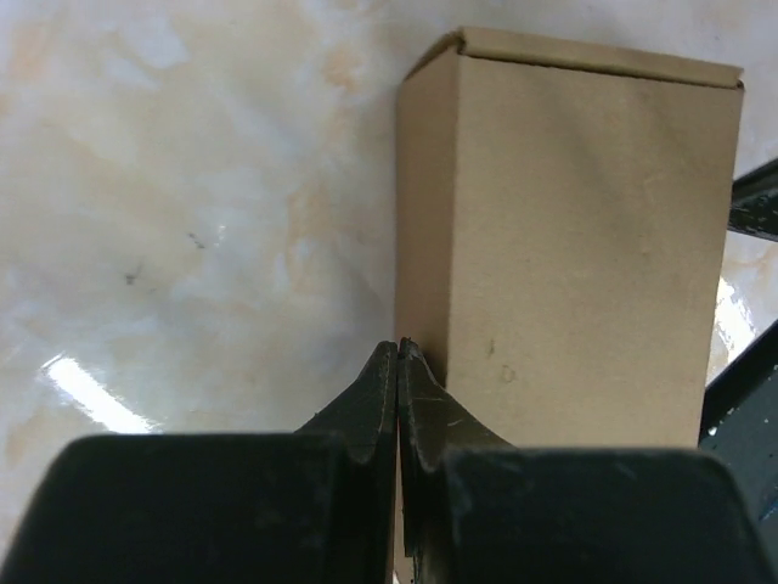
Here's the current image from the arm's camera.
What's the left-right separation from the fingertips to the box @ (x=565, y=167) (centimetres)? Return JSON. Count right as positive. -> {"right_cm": 4.5}
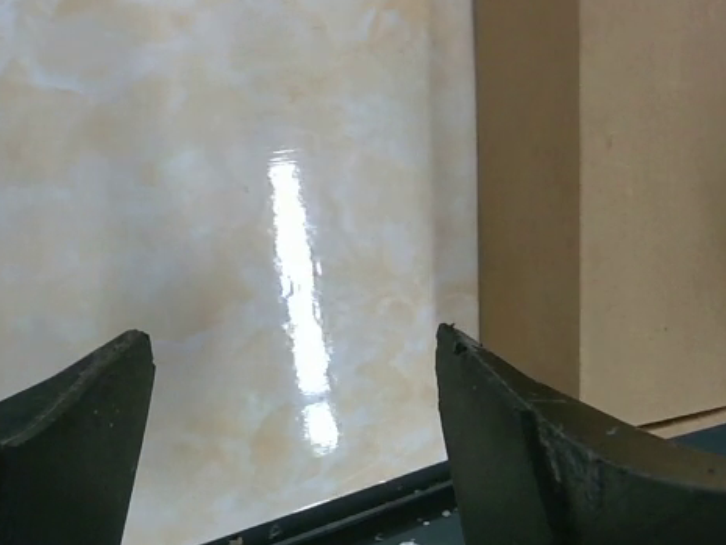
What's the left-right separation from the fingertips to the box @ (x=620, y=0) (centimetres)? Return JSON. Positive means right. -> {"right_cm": 10.4}
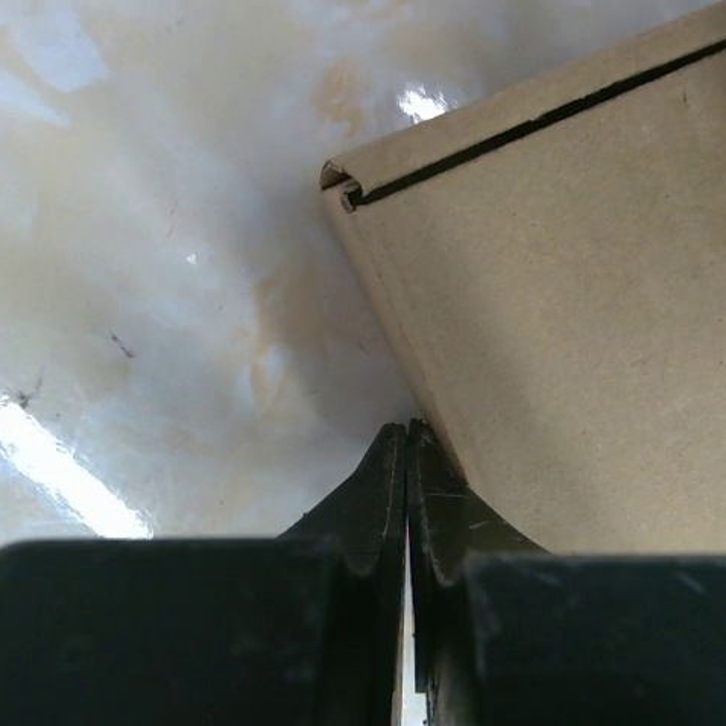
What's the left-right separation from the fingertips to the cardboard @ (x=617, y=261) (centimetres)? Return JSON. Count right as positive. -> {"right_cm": 3.5}
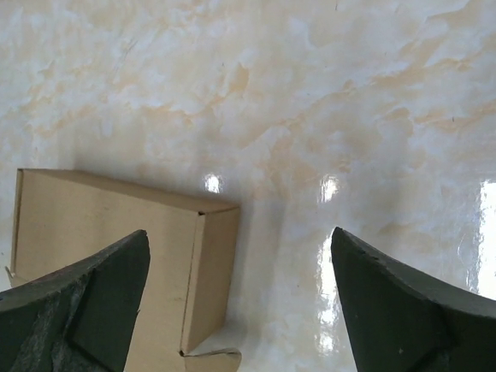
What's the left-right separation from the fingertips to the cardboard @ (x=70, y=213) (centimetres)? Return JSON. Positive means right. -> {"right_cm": -12.9}
